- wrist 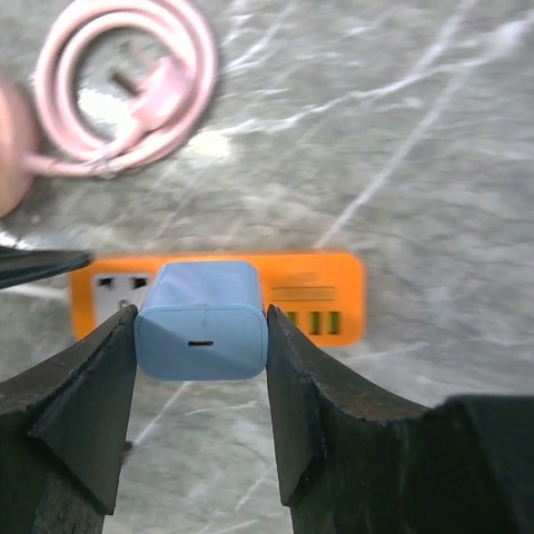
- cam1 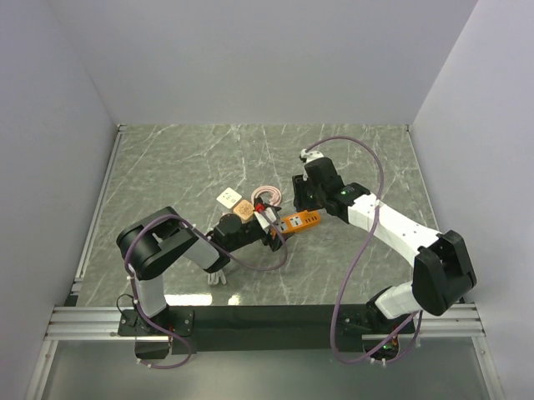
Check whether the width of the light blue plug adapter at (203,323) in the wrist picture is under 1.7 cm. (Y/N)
N.
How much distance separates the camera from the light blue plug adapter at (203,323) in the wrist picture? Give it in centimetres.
Looks like 13.7 cm.
